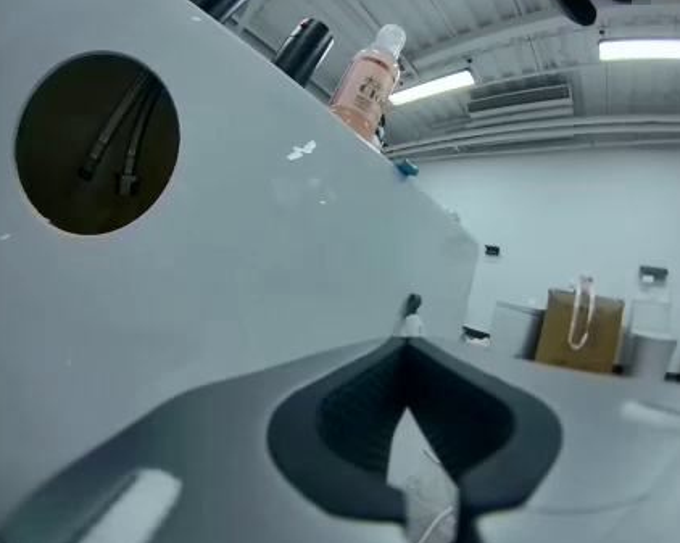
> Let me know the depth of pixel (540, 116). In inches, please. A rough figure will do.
around 66 inches
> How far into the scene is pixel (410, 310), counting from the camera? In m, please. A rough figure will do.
around 0.32 metres
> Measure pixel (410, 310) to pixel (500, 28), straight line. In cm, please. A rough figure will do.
around 250 centimetres
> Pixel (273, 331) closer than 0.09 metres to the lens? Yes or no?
no
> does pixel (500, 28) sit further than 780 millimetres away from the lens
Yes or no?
yes
